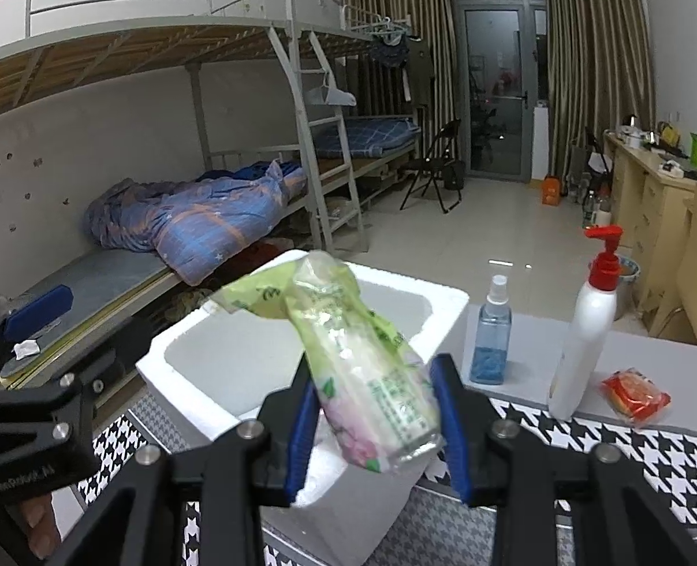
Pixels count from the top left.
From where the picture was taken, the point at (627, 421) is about 26.9 centimeters away.
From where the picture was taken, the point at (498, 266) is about 202.2 centimeters away.
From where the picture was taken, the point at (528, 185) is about 338.3 centimeters away.
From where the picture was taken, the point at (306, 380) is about 10.3 centimeters away.
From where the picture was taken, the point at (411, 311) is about 25.3 centimeters away.
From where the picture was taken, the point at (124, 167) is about 187.9 centimeters away.
